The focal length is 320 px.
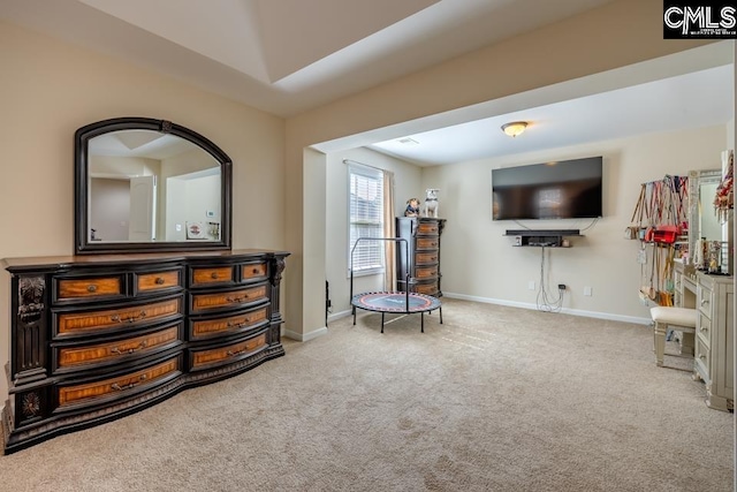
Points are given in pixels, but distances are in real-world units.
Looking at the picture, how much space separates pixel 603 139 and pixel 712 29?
3.33 meters

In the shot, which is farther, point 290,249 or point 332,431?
point 290,249

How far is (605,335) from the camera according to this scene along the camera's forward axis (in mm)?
3770

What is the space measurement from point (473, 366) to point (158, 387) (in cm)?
249

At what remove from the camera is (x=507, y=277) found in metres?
5.45

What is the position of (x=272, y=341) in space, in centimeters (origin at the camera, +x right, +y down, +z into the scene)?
(-92, 91, 305)

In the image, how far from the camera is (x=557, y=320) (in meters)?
4.43

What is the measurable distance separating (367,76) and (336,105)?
61 centimetres

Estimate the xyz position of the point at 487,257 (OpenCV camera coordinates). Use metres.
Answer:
(2.11, 0.20, 5.66)

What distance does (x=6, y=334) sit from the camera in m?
2.00

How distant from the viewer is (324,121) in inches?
129

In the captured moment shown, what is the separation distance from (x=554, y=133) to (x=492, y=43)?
2.56 metres

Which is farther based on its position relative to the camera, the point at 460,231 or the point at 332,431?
the point at 460,231

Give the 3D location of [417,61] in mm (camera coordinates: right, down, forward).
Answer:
(368, -1387, 2406)

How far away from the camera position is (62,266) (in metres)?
1.82

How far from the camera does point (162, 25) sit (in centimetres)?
206

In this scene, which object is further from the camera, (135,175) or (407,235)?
(407,235)

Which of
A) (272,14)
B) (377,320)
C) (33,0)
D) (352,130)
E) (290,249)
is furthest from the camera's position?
(377,320)

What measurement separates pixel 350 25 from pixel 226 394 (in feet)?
8.82

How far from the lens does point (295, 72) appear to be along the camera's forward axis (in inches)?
98.8

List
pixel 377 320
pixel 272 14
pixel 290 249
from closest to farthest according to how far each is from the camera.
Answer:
pixel 272 14
pixel 290 249
pixel 377 320

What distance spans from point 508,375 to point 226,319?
7.91 feet

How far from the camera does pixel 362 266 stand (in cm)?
497
